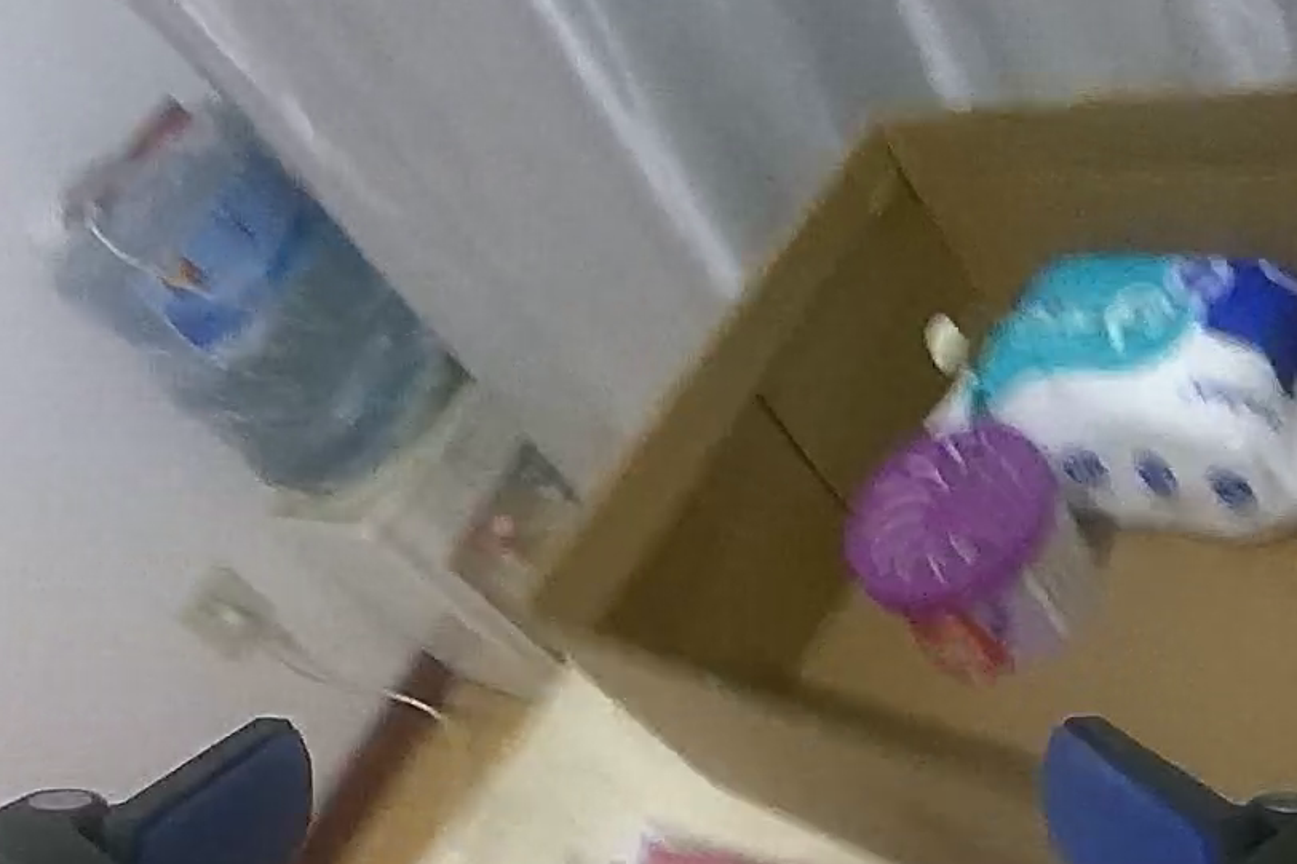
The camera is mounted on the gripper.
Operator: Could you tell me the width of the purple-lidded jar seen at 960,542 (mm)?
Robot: 75 mm
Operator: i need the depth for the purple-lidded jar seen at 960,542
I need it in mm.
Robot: 324 mm
